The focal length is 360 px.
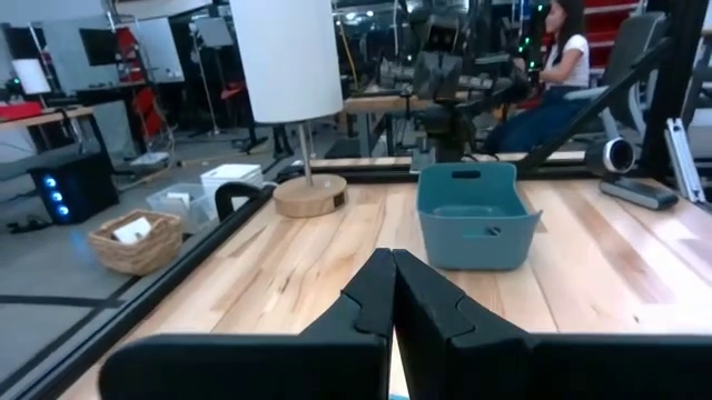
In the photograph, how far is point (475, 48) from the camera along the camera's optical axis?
57.0 centimetres

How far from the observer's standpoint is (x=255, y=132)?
570.1 centimetres

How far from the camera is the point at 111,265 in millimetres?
2559

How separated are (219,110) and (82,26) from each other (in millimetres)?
1802

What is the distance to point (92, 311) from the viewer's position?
6.938 ft

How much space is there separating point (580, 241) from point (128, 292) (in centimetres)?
255.9

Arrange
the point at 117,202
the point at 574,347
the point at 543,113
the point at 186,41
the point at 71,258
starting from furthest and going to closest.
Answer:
1. the point at 186,41
2. the point at 117,202
3. the point at 71,258
4. the point at 543,113
5. the point at 574,347

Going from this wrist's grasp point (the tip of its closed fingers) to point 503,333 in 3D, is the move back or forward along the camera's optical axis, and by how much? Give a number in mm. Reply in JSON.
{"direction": "back", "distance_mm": 51}

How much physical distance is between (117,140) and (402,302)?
5693mm

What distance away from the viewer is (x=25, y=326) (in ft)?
6.735

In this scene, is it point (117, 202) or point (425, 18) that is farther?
point (117, 202)

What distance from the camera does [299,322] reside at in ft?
1.318

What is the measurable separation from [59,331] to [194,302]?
218.2 cm

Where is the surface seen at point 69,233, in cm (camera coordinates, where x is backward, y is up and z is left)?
(-328.5, -27.4, 267.0)

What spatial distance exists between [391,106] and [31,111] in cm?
348.8

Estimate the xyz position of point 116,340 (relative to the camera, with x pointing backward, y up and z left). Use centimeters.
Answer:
(-39.9, -15.3, 27.2)

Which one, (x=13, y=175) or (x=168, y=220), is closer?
(x=168, y=220)

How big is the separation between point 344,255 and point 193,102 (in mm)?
5552

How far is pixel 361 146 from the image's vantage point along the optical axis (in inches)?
96.27

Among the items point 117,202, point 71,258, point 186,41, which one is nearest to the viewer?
point 71,258

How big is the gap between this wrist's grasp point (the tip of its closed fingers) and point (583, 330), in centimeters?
33.5

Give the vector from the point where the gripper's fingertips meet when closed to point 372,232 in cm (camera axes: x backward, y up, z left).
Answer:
(-47.6, -2.7, -1.0)

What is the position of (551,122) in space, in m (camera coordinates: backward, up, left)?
(-2.383, 0.542, -1.275)

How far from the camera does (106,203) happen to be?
12.114 feet

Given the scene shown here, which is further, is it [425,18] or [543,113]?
[543,113]

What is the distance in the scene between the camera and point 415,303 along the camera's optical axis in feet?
0.248

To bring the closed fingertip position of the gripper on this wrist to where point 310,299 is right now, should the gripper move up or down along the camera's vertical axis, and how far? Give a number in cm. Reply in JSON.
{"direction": "down", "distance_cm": 9.7}
